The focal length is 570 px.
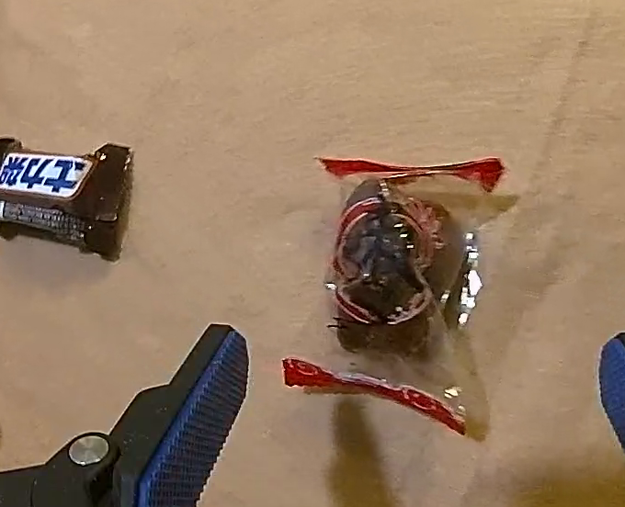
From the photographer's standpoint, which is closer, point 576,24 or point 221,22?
point 576,24

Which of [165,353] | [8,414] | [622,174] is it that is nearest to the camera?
[622,174]

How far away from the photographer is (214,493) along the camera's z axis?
0.588ft

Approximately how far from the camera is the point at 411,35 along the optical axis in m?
0.183

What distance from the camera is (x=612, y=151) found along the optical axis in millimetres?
155

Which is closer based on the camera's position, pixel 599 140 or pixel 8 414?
pixel 599 140

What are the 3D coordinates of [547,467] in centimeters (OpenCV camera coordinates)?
(6.5, 6.4, 14.7)

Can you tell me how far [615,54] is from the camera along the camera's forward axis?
0.159 m

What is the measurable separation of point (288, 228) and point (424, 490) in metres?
0.093

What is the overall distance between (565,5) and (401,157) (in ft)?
0.261

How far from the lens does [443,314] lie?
0.539ft

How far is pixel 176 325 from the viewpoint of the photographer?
0.193m

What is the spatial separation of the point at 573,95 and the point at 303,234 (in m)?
0.098

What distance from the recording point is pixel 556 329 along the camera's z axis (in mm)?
153

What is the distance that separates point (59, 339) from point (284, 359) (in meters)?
0.104

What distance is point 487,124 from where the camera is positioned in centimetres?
17.0

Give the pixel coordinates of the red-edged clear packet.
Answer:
(398,271)

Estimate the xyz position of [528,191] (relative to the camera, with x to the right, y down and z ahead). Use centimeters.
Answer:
(6.5, -1.8, 16.2)
